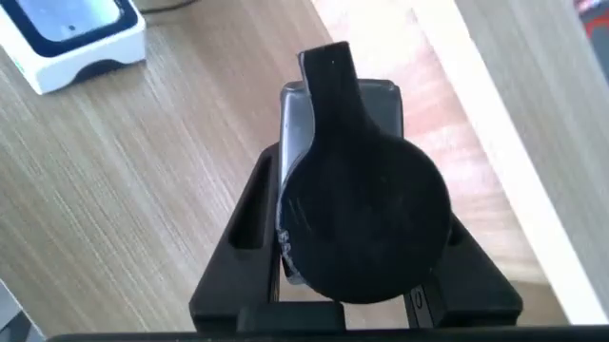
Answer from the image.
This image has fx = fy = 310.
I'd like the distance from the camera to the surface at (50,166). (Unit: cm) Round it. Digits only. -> 29
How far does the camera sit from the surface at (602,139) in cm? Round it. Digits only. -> 27
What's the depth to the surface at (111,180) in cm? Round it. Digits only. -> 31
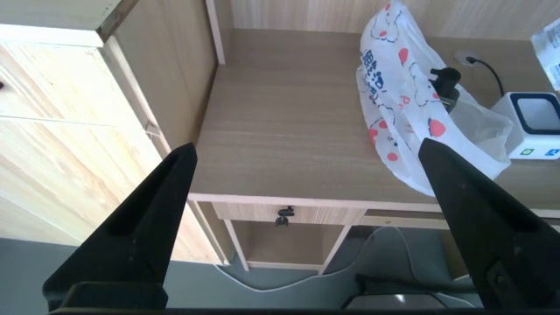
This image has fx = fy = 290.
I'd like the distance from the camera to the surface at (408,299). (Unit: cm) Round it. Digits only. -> 100
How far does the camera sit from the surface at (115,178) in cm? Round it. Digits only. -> 54
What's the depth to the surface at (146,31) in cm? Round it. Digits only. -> 37
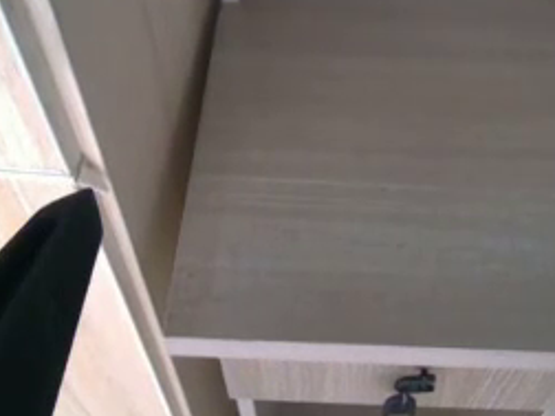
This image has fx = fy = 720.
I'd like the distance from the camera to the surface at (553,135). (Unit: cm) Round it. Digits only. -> 56
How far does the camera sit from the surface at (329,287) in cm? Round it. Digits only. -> 48
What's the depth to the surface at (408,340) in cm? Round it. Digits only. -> 45
